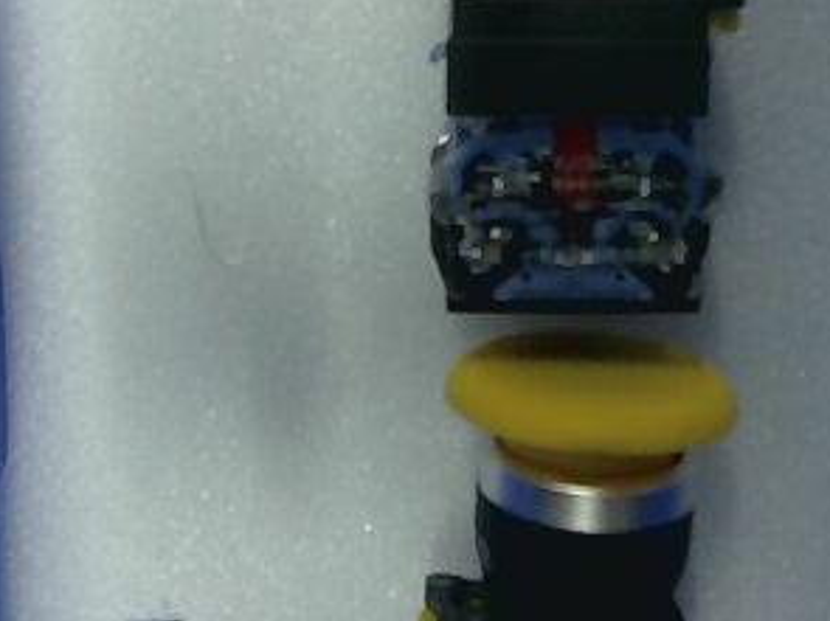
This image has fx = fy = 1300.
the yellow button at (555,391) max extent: 1.5 inches
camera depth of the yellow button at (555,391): 6.8 inches
